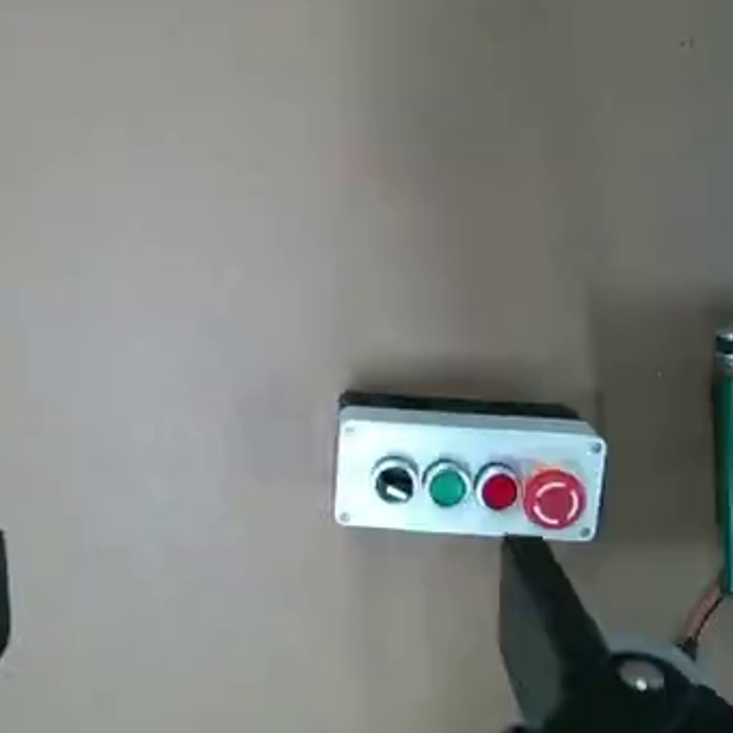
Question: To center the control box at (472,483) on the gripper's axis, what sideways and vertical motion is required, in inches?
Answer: right 4; down 5

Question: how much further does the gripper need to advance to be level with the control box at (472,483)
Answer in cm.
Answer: 37

